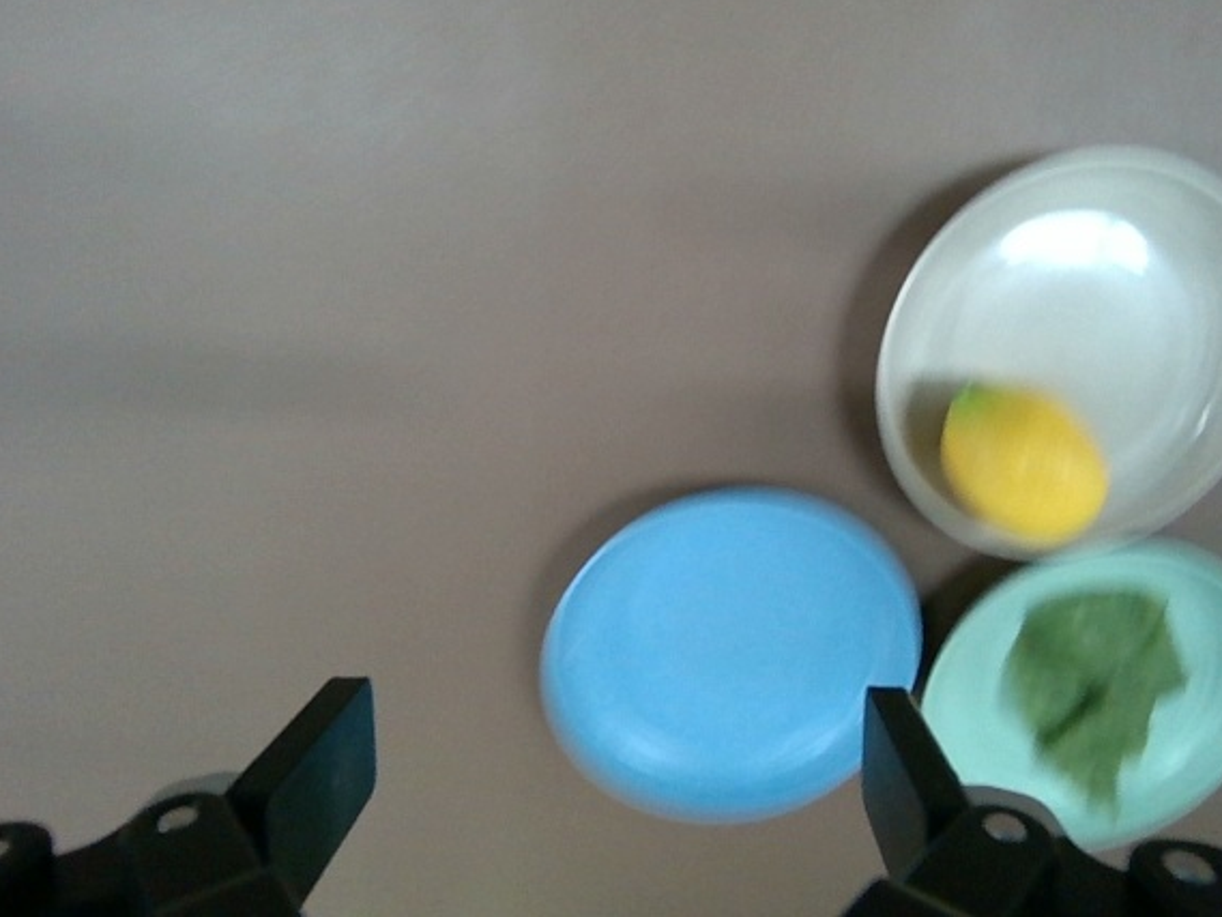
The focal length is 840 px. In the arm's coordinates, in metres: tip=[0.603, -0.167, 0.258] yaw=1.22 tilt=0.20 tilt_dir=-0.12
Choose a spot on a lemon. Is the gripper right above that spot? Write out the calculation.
Lemon: at (1025, 467)
Where the gripper would land: (626, 389)
Error right in the picture ≈ 0.179 m
Error up in the picture ≈ -0.025 m
Picture right, in the arm's axes = (cos(yaw), sin(yaw)) = (cos(1.22), sin(1.22)) = (0.344, 0.939)
Picture up, in the arm's axes = (-sin(yaw), cos(yaw)) = (-0.939, 0.344)
Move = error right · picture right + error up · picture up = 0.179 · (0.344, 0.939) + (-0.025) · (-0.939, 0.344) = (0.085, 0.159) m
Target = tip + move = (0.603, -0.167) + (0.085, 0.159) = (0.688, -0.008) m
Length of the move = √(0.085² + 0.159²) = 0.180 m
Lined up (within 0.02 m)? 0.180 ≥ 0.02, so no
